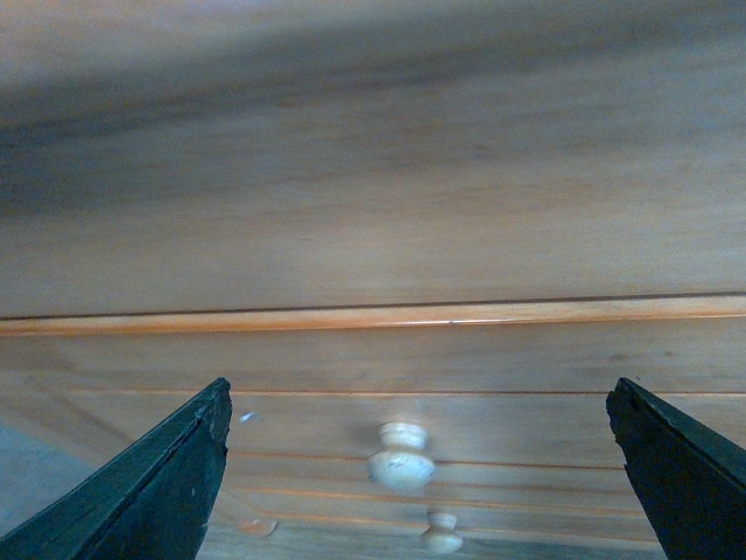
| the knob at [400, 466] z-depth | 159 millimetres. |
| the knob at [400, 466] vertical displacement from gripper boresight, wrist camera | 64 millimetres down. |
